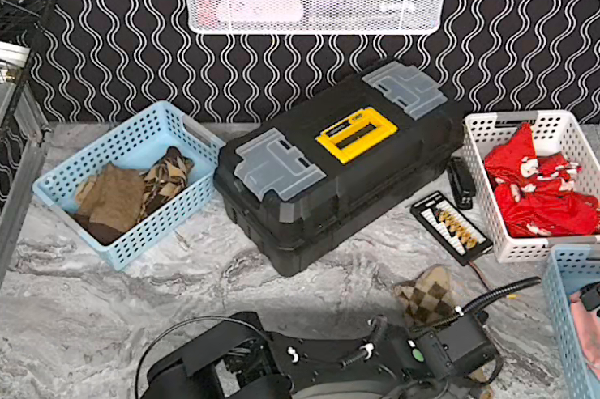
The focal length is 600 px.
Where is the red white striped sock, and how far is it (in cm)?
(540, 212), 100.1 cm
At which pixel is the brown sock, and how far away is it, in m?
(108, 201), 1.005 m
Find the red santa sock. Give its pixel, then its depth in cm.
(516, 177), 103.4 cm
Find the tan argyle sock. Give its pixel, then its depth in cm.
(169, 176), 106.4 cm
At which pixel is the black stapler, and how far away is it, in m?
(460, 180), 1.102 m
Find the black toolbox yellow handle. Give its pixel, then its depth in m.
(278, 181), 0.909 m
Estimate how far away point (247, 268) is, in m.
1.03
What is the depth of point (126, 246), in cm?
98.7
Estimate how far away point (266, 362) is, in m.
0.53
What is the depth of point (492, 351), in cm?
70.2
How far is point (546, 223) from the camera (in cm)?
101.0
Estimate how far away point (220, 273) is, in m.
1.01
